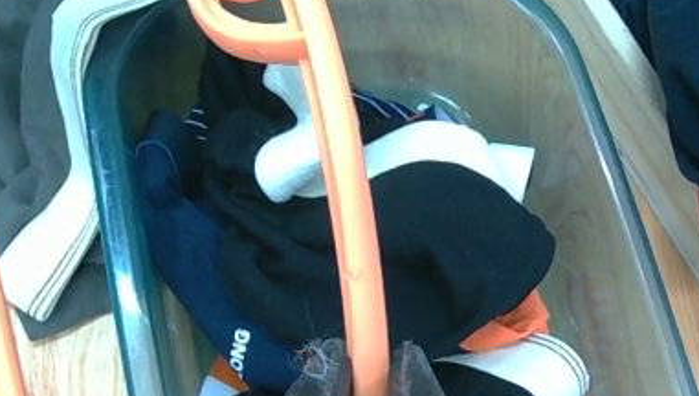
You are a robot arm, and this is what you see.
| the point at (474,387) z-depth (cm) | 32.1 |
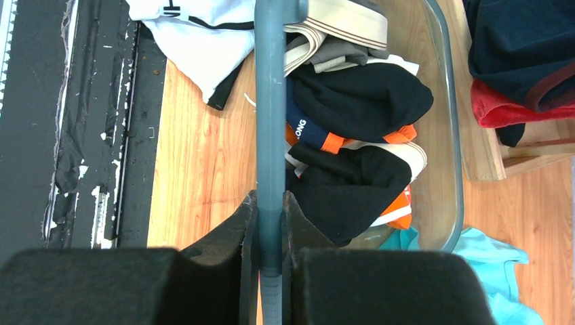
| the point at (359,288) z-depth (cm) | 3.1 |
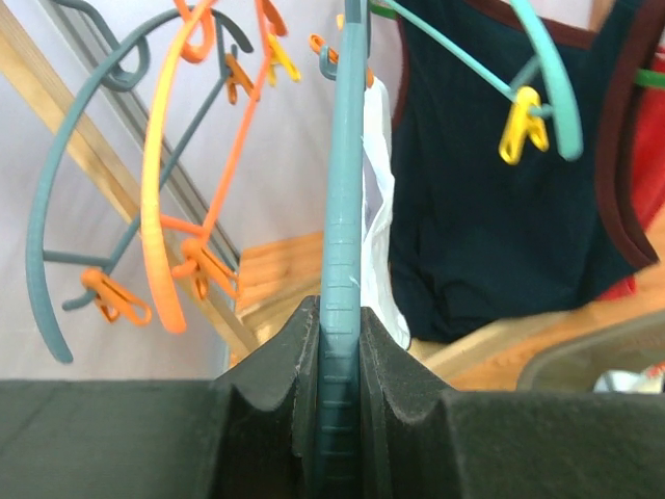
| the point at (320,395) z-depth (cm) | 11.2 |
